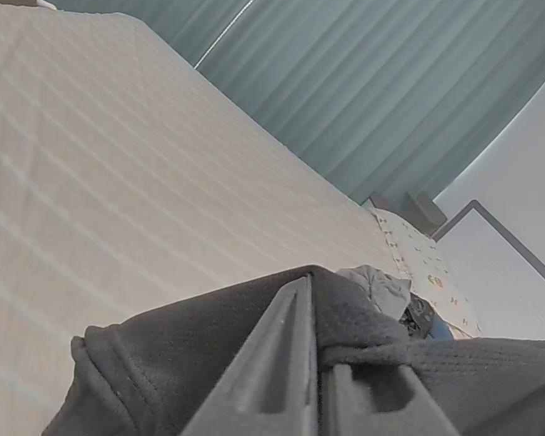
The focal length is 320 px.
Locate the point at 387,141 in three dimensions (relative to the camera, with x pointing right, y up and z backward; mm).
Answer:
(680, 433, -1796)

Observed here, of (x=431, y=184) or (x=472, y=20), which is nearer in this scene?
(x=472, y=20)

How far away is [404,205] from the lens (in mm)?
2019

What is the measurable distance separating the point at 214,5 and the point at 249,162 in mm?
987

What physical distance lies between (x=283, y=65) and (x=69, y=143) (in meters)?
1.33

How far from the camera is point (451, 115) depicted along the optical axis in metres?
1.70

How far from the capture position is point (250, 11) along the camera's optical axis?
1.43 metres

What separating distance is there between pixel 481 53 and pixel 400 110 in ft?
2.03

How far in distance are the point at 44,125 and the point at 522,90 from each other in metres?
2.35

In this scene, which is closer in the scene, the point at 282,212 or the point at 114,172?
the point at 114,172

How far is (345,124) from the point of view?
1747 millimetres

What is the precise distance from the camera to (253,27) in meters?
1.48

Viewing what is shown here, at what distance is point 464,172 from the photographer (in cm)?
188.1

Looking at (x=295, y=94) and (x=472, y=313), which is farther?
(x=295, y=94)

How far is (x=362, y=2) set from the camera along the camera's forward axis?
137.6 cm

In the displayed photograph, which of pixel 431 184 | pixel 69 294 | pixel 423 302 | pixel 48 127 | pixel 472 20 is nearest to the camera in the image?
pixel 69 294

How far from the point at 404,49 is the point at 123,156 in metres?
1.56

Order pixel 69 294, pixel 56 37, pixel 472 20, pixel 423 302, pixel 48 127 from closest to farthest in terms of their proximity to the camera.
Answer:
1. pixel 69 294
2. pixel 48 127
3. pixel 56 37
4. pixel 423 302
5. pixel 472 20

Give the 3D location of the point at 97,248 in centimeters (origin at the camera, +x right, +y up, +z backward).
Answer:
(-24.8, -5.4, -45.0)

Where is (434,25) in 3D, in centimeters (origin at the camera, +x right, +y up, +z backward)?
(89.3, 102.4, -141.2)

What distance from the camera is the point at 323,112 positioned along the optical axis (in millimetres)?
1716

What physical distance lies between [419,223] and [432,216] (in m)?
0.09

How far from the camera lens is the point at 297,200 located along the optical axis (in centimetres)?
111.8
